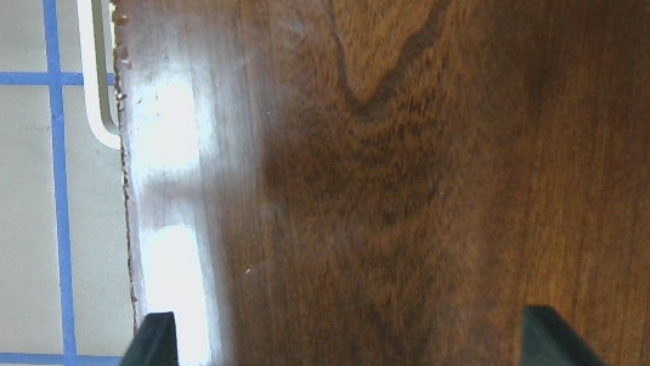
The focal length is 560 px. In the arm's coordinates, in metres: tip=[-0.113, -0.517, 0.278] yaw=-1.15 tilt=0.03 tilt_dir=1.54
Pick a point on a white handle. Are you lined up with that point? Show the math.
White handle: pixel (94, 77)
Spot straight below the gripper: (336, 238)
Error right in the image: about -0.118 m
Error up in the image: about 0.068 m
Image right, in the arm's axes = (cos(yaw), sin(yaw)) = (cos(-1.15), sin(-1.15)) = (0.408, -0.913)
Image up, in the arm's axes = (-sin(yaw), cos(yaw)) = (0.913, 0.408)
Move = error right * image right + error up * image up = -0.118 * (0.408, -0.913) + 0.068 * (0.913, 0.408) = (0.014, 0.135) m
Goal = tip + move = (-0.113, -0.517) + (0.014, 0.135) = (-0.099, -0.382) m
Distance to move = sqrt(0.014^2 + 0.135^2) = 0.136 m
Lined up (within 0.02 m)? 0.136 >= 0.02, so no
